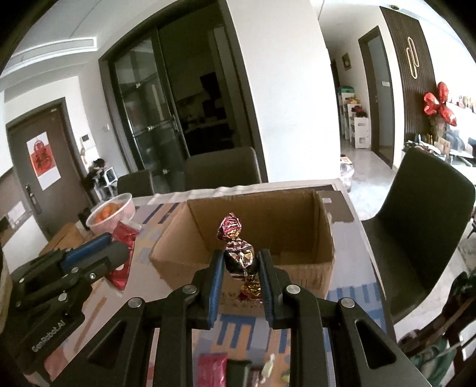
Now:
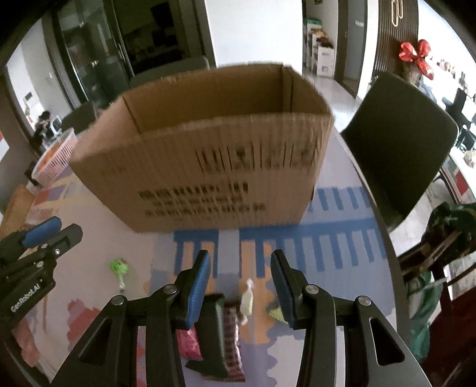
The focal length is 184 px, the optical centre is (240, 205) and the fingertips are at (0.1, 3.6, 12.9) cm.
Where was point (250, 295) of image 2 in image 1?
[270, 364]
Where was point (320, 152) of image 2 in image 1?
[325, 280]
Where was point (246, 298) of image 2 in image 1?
[267, 366]
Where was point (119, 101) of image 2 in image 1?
[187, 206]
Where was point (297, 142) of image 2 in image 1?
[309, 278]
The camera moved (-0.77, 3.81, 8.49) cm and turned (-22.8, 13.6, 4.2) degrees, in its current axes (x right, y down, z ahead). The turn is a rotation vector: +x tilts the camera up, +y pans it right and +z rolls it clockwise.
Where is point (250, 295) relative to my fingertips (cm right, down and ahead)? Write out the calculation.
In image 1: (270, 364)
Lens distortion: too large to triangulate
Estimated depth ≈ 16.7 cm
Right of the camera ≈ 0.9 cm
Down from the camera ≈ 9.0 cm
Offset = (right, down, depth) − fingertips = (0.9, 9.0, 16.7) − (0.1, 3.6, 12.9) = (0.8, 5.4, 3.8) cm
Between the fingers? no
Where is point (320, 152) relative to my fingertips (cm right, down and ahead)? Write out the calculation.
In image 1: (325, 280)
Lens distortion: too large to triangulate
Estimated depth ≈ 11.7 cm
Right of the camera ≈ 5.6 cm
Down from the camera ≈ -3.7 cm
Offset = (right, down, depth) − fingertips = (5.6, -3.7, 11.7) − (0.1, 3.6, 12.9) = (5.5, -7.3, -1.2) cm
Between the fingers? no
